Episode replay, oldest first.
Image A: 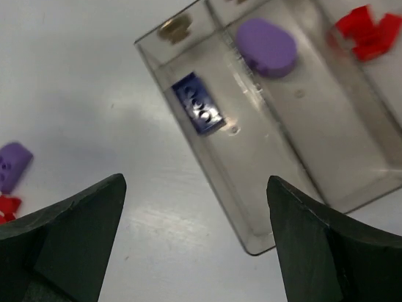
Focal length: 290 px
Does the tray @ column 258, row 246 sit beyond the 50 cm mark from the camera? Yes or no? No.
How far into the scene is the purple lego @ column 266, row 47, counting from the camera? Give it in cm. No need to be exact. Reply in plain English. It's 27 cm away.
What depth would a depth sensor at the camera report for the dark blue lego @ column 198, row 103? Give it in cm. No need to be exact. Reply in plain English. Approximately 31 cm.
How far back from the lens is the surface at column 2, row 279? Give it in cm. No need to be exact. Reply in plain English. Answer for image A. Roughly 6 cm.
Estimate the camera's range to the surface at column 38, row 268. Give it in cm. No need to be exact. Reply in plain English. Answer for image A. I'd say 8 cm.
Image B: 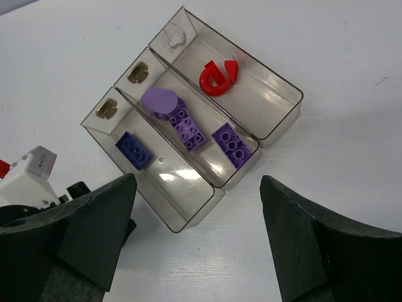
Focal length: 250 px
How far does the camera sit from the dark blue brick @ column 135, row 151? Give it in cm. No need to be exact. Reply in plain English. I'd estimate 40 cm.
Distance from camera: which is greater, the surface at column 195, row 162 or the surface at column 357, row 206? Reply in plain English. My answer is the surface at column 195, row 162.
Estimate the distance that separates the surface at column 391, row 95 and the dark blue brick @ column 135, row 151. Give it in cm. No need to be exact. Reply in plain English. Close to 37 cm.
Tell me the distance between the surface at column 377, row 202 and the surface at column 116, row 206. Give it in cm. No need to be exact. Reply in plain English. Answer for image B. It's about 32 cm.
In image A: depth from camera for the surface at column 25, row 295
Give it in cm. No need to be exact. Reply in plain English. Maybe 7 cm.
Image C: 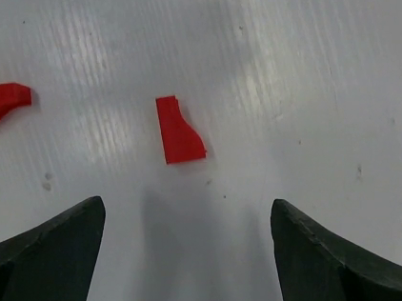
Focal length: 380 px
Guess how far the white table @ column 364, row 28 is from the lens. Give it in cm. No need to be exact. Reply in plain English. About 19 cm from the camera.
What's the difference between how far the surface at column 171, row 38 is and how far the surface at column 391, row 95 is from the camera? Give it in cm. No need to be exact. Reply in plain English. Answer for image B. Something like 7 cm.
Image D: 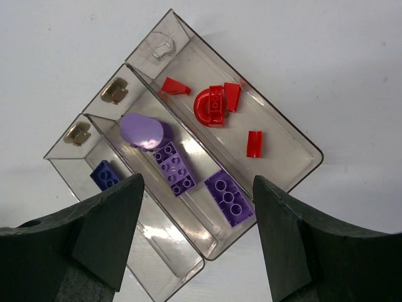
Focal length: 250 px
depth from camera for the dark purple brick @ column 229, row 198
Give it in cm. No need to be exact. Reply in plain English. I'd estimate 29 cm.
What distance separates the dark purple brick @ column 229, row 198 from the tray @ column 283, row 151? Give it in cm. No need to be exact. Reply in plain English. Looks like 9 cm.
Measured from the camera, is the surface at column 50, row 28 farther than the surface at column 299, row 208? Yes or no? Yes.
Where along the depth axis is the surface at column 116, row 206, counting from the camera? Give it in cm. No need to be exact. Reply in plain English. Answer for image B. Approximately 12 cm.
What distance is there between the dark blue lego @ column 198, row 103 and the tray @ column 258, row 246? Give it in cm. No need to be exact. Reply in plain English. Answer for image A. Around 16 cm.
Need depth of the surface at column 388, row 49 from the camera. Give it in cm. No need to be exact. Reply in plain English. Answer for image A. Roughly 27 cm.
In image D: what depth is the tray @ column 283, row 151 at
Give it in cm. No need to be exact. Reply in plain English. The depth is 29 cm.
